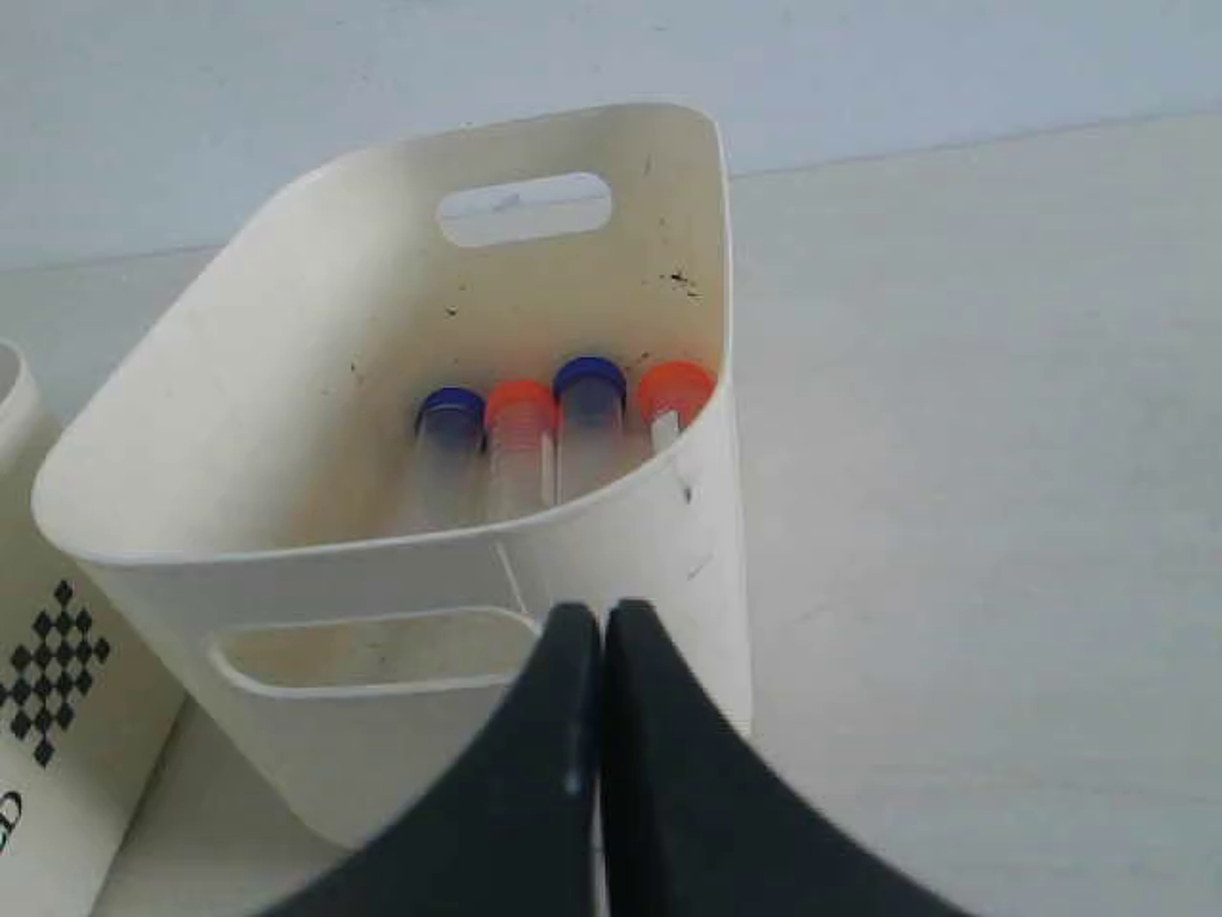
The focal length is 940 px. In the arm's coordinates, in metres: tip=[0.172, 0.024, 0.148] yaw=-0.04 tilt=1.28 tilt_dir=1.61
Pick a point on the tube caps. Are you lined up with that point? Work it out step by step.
Tube caps: at (518, 405)
Spot straight below the gripper: below the picture
Gap right in the picture ≈ -0.075 m
Gap up in the picture ≈ 0.270 m
Picture right, in the arm's axes = (cos(yaw), sin(yaw)) = (cos(-0.04), sin(-0.04)) = (0.999, -0.040)
Picture up, in the arm's axes = (-sin(yaw), cos(yaw)) = (0.040, 0.999)
Move = gap right * picture right + gap up * picture up = -0.075 * (0.999, -0.040) + 0.270 * (0.040, 0.999) = (-0.064, 0.273) m
Target = tip + move = (0.172, 0.024) + (-0.064, 0.273) = (0.108, 0.297) m
Length of the move = sqrt((-0.064)^2 + 0.273^2) = 0.280 m
Lined up (within 0.02 m)? 0.280 >= 0.02, so no
